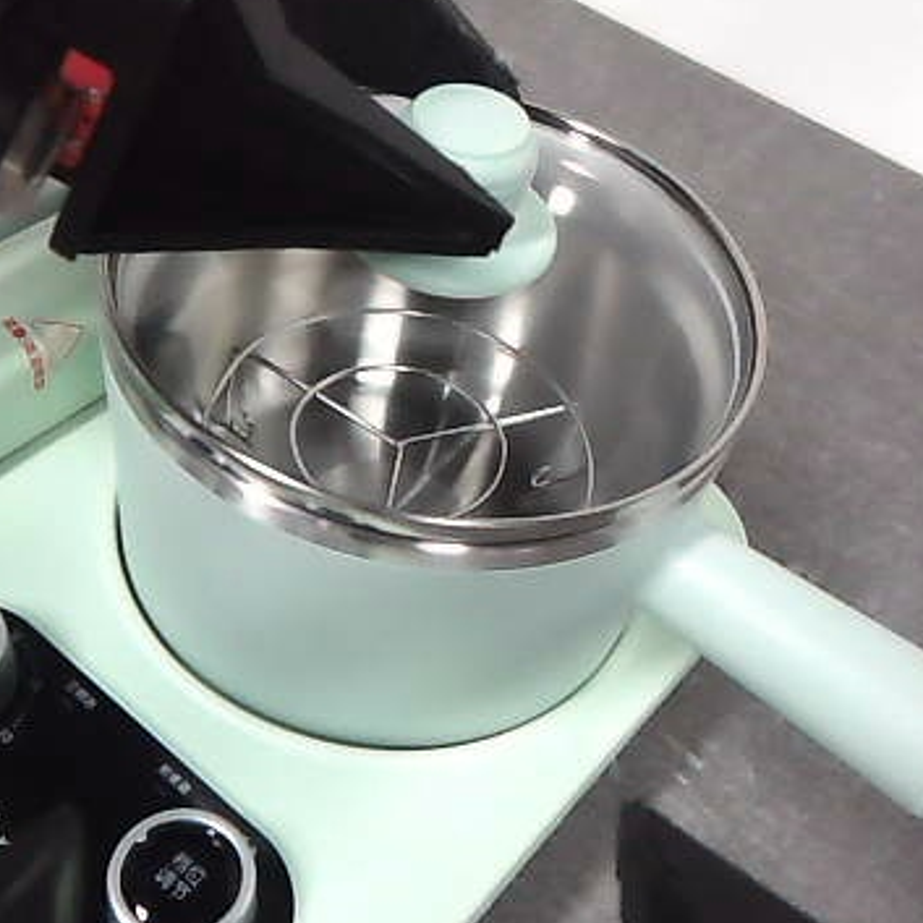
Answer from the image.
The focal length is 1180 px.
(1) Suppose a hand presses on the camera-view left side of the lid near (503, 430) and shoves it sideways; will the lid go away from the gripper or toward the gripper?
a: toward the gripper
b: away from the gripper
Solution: b: away from the gripper
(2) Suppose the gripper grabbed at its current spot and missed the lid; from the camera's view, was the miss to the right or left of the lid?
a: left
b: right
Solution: a: left
